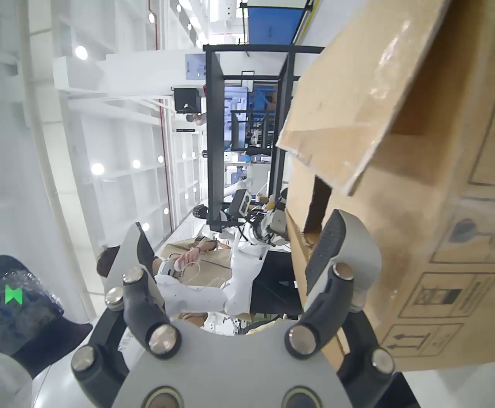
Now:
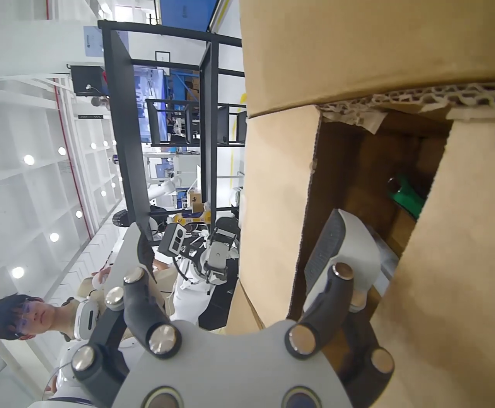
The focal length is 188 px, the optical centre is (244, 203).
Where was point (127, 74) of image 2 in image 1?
[220, 87]
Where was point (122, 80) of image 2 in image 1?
[216, 89]
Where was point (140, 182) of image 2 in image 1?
[220, 171]
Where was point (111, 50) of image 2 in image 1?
[211, 68]
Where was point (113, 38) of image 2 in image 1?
[212, 59]
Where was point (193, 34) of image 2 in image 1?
[272, 48]
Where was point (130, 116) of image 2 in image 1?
[219, 118]
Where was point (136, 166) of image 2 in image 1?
[219, 157]
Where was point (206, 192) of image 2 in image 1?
[272, 187]
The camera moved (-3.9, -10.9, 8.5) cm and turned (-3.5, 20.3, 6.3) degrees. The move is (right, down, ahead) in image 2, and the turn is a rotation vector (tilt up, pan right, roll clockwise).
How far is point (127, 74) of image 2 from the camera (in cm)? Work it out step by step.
Same point in image 1: (220, 87)
Lens distortion: too large to triangulate
Depth ≈ 67.7 cm
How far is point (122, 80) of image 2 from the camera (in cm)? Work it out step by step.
Same point in image 1: (216, 89)
Lens distortion: too large to triangulate
Depth ≈ 62.2 cm
